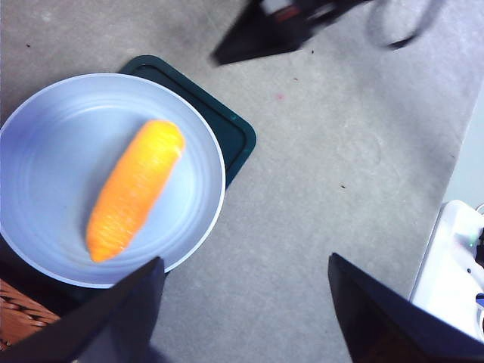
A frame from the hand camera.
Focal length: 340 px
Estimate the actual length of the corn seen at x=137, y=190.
I'd guess 5.7 inches.
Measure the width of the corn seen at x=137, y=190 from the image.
It measures about 1.9 inches.
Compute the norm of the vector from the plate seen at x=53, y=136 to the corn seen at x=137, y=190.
4.1 inches or so.
